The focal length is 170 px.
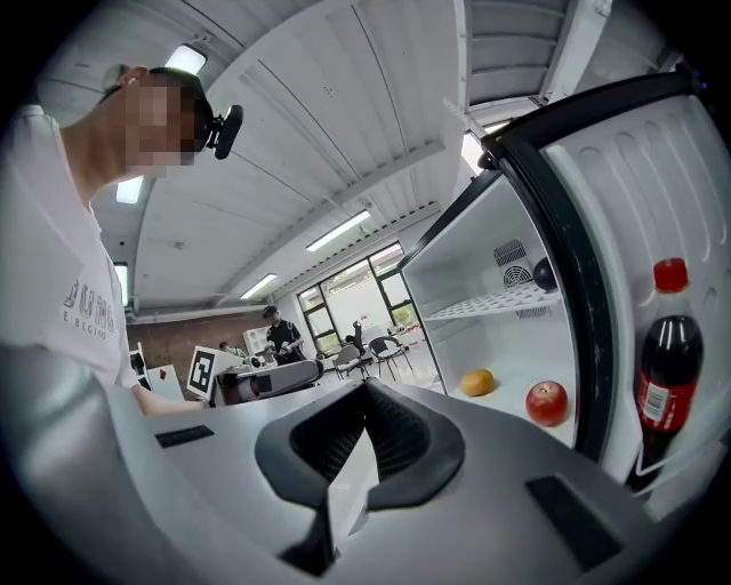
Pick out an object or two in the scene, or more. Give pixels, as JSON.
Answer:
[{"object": "bottle", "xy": [666, 366]}, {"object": "apple", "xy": [548, 402]}]

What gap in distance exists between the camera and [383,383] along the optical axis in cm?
9.7

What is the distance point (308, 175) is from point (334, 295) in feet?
8.37

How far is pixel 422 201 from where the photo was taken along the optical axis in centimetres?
331.9

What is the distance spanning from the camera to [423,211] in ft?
11.64

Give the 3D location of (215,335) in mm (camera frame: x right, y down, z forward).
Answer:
(-3556, 988, 3232)

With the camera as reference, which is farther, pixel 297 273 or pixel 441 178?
pixel 297 273

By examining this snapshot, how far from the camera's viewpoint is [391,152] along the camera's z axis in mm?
1847

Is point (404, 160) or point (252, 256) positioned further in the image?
point (252, 256)

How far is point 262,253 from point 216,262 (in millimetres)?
838

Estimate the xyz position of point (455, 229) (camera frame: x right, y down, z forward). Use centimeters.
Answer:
(15.0, -11.0, 26.6)

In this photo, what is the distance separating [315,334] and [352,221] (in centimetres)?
269.1

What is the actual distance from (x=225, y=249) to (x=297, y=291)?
1.92 meters

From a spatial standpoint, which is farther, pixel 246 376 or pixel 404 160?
pixel 404 160

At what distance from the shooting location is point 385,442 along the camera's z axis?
0.253 feet

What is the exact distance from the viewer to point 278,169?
4.951 feet

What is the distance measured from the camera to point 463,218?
0.761 ft

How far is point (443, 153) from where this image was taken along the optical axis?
1.93 metres
